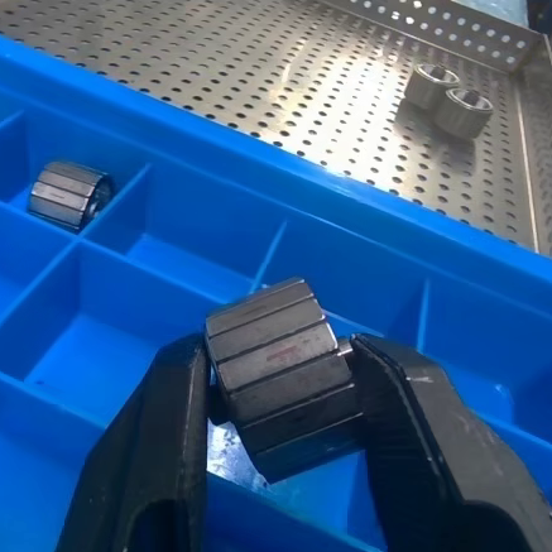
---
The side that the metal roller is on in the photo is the right.
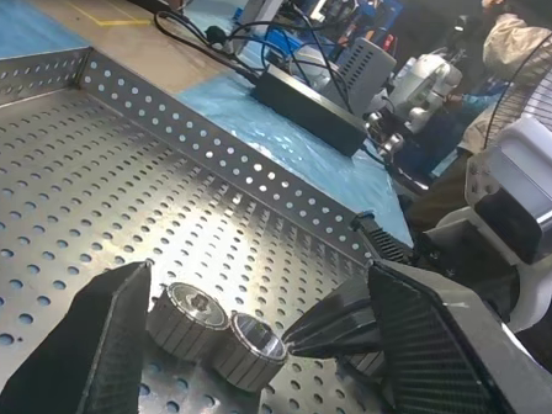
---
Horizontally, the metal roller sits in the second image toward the left.
